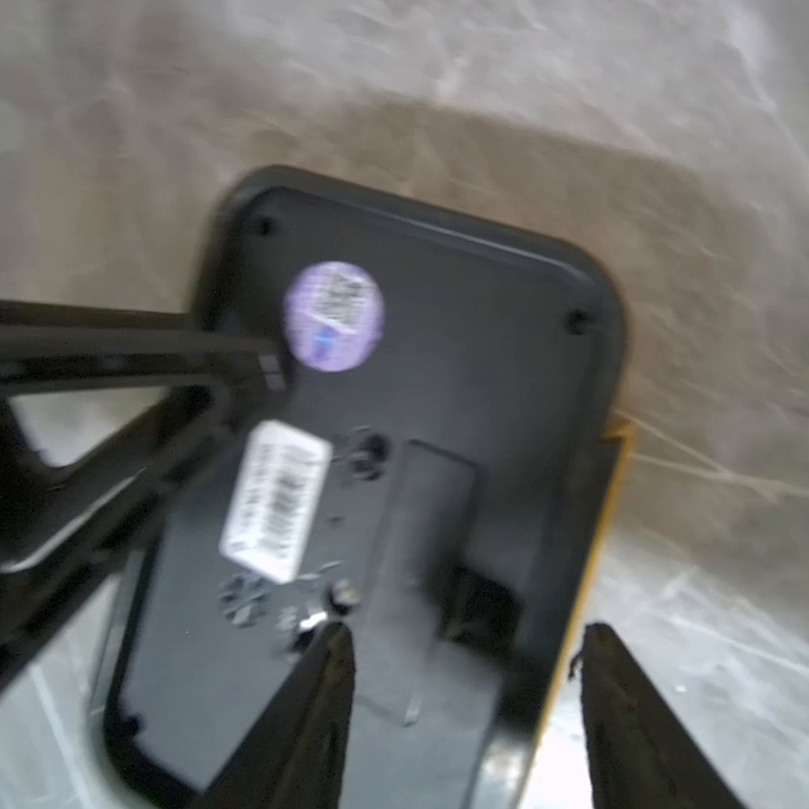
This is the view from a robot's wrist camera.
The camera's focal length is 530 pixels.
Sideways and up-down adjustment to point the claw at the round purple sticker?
3.0 centimetres left; 4.3 centimetres up.

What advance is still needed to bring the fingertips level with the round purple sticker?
4.9 centimetres.

